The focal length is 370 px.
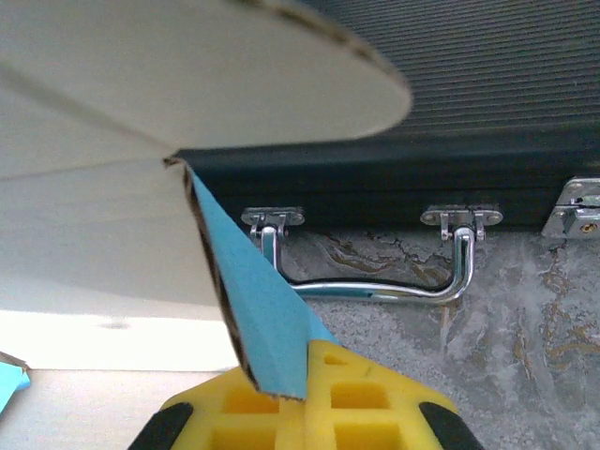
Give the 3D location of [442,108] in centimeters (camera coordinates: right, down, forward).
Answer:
(6.4, -5.3, 16.5)

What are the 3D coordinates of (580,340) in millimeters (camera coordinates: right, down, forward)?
(120, 50, 156)

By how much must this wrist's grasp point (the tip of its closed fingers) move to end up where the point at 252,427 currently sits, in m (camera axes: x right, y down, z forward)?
(-0.009, -0.003, -0.035)

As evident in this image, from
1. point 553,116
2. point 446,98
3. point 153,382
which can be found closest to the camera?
point 553,116

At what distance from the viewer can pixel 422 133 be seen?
0.522ft

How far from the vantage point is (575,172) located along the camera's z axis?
143 mm

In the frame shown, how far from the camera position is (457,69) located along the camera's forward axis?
178 millimetres

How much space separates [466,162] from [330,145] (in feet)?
0.194

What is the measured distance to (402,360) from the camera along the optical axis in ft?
0.552

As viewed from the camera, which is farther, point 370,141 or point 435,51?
point 435,51

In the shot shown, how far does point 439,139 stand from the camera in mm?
155

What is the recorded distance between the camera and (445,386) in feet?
0.518

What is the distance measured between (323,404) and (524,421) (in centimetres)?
12.6

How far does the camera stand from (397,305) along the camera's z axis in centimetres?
18.4

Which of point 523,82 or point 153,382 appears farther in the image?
point 153,382

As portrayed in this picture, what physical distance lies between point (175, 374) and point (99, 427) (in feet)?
0.149

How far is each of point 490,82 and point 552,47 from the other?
0.118 feet

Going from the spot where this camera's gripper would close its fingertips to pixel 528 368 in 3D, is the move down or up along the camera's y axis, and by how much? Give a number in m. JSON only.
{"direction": "down", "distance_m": 0.026}

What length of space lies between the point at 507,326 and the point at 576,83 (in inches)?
4.30

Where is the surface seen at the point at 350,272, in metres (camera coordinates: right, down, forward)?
(0.027, 0.026, 0.201)

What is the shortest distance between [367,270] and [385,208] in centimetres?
3.9

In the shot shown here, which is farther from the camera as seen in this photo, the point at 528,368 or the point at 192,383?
the point at 192,383

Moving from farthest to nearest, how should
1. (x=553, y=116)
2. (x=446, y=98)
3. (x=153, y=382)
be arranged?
(x=153, y=382) → (x=446, y=98) → (x=553, y=116)

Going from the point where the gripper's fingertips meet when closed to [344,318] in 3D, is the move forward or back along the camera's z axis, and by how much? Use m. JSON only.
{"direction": "forward", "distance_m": 0.093}

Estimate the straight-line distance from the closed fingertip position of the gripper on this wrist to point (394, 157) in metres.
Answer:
0.100

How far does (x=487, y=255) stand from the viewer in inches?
7.40

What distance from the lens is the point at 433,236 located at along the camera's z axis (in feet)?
0.661
